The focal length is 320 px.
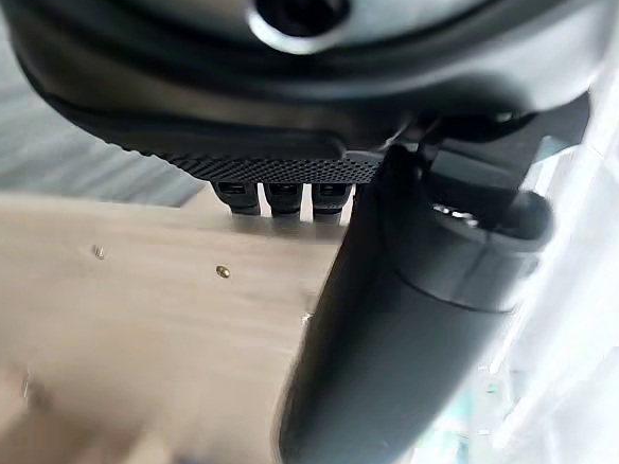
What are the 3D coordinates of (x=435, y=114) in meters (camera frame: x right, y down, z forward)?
(0.024, -0.022, 0.061)

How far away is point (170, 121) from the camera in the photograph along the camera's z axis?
0.205 feet

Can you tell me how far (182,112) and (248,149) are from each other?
0.044ft

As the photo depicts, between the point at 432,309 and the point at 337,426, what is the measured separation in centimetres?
4.2

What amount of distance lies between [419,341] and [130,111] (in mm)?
77

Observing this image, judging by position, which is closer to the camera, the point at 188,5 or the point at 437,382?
the point at 188,5

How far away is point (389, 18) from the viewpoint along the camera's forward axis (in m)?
0.05

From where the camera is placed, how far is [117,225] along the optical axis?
0.554 ft

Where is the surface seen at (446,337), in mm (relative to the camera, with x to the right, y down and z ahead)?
(30, 23, 71)

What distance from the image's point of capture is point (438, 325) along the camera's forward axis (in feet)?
0.22

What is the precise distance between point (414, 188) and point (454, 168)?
0.01 metres

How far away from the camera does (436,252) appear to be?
0.185 ft

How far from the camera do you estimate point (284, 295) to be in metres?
0.16

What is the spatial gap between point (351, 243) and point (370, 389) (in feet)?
0.12

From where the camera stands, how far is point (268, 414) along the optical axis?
258mm

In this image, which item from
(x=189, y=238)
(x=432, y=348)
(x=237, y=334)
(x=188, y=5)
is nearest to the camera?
(x=188, y=5)

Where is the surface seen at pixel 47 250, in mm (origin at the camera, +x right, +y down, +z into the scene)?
(-171, 12, 212)

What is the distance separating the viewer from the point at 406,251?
6.0 centimetres

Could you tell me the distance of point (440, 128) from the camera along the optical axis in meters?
0.06

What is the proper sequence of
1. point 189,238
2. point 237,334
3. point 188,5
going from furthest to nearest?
point 237,334 → point 189,238 → point 188,5

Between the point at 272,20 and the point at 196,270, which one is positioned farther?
the point at 196,270

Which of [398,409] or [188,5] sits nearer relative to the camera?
[188,5]
